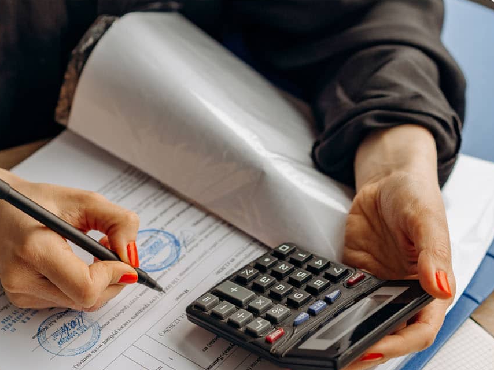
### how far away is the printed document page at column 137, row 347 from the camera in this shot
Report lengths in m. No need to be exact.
approx. 0.51 meters

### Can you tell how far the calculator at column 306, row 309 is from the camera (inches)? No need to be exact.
approx. 20 inches

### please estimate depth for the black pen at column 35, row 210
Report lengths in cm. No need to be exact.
approx. 51 centimeters

